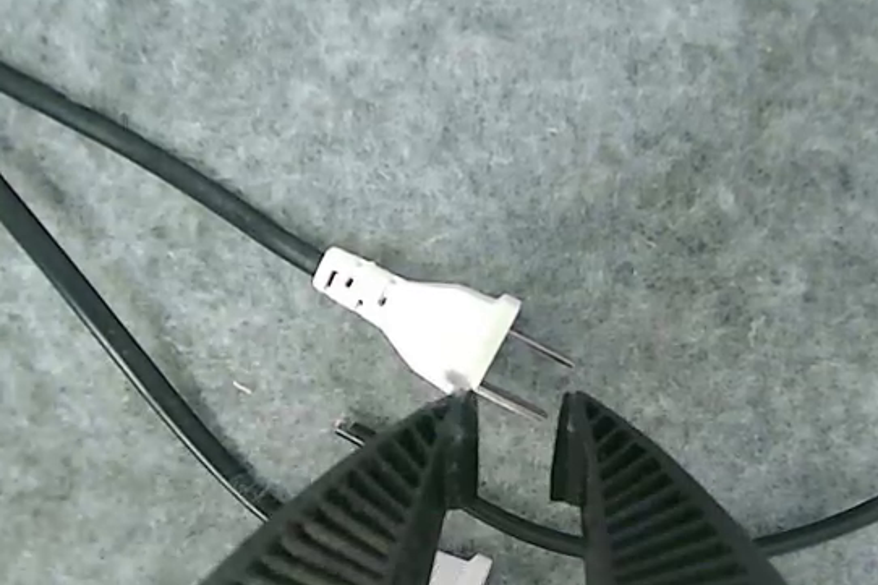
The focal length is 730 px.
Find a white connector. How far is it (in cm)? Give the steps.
Pixel: (447, 331)
Endpoints: (425, 377), (452, 286)
Span in the image = sqrt((452 - 425)**2 + (377 - 286)**2) = 95 px
True span ~ 1.9 cm
Depth = focal length * true span / span in the image = 730 * 1.9 / 95 = 14.6 cm
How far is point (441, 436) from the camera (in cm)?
11.5
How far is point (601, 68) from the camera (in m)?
0.15
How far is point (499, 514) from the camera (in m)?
0.16
